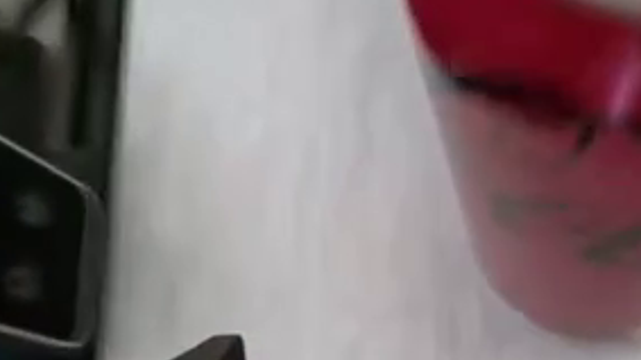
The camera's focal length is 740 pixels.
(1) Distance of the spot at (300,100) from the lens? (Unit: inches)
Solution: 8.4 in.
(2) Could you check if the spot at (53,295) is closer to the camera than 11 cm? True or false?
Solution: False.
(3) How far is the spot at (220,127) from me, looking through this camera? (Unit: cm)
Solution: 21.6 cm.
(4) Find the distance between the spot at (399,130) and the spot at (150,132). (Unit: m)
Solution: 0.074 m.
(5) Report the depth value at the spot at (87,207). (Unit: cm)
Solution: 20.0 cm.
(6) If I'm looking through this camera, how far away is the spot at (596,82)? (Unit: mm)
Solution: 68 mm.
